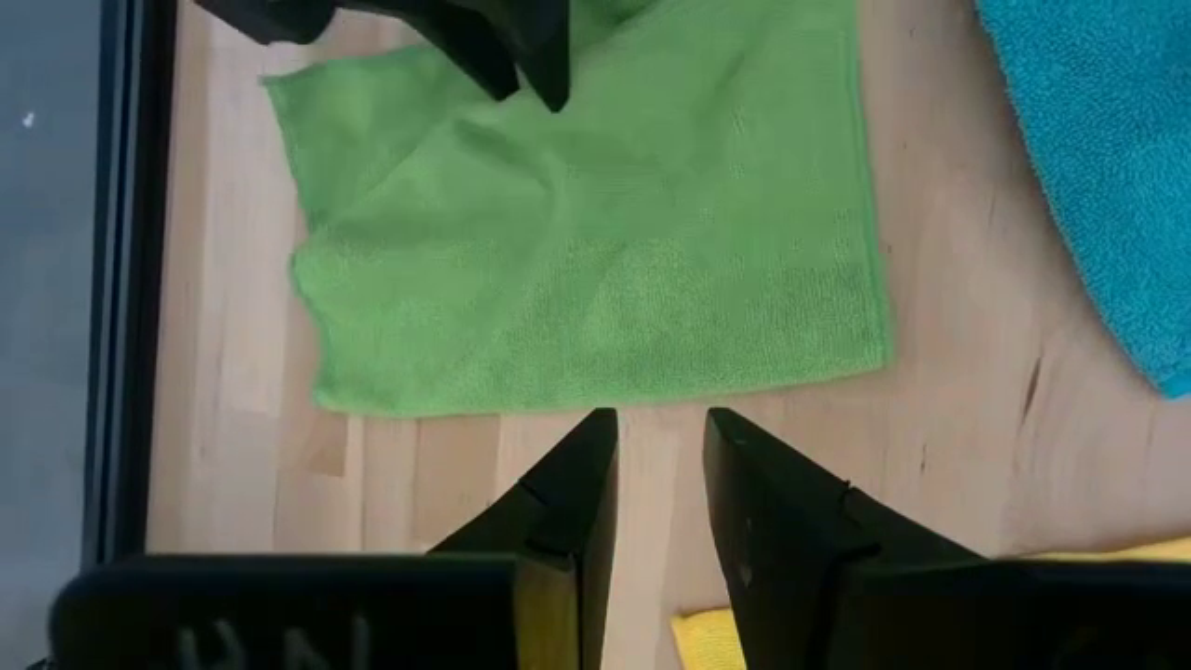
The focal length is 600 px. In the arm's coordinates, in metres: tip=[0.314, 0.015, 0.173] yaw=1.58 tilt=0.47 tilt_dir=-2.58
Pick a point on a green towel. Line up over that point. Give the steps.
Green towel: at (605, 254)
Going straight down, the gripper lands at: (722, 400)
Error right in the image ≈ -0.054 m
Error up in the image ≈ 0.070 m
Image right, in the arm's axes = (cos(yaw), sin(yaw)) = (cos(1.58), sin(1.58)) = (-0.009, 1.000)
Image up, in the arm's axes = (-sin(yaw), cos(yaw)) = (-1.000, -0.009)
Move = error right · image right + error up · image up = -0.054 · (-0.009, 1.000) + 0.070 · (-1.000, -0.009) = (-0.070, -0.055) m
Target = tip + move = (0.314, 0.015) + (-0.070, -0.055) = (0.244, -0.040) m
Distance to move = √((-0.070)² + (-0.055)²) = 0.089 m
Already lined up (within 0.02 m)? 0.089 ≥ 0.02, so no
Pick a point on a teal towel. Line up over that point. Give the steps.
Teal towel: at (1093, 54)
Going straight down, the gripper lands at: (722, 400)
Error right in the image ≈ 0.137 m
Error up in the image ≈ 0.129 m
Image right, in the arm's axes = (cos(yaw), sin(yaw)) = (cos(1.58), sin(1.58)) = (-0.009, 1.000)
Image up, in the arm's axes = (-sin(yaw), cos(yaw)) = (-1.000, -0.009)
Move = error right · image right + error up · image up = 0.137 · (-0.009, 1.000) + 0.129 · (-1.000, -0.009) = (-0.130, 0.136) m
Target = tip + move = (0.314, 0.015) + (-0.130, 0.136) = (0.184, 0.151) m
Distance to move = √((-0.130)² + 0.136²) = 0.188 m
Already lined up (within 0.02 m)? 0.188 ≥ 0.02, so no
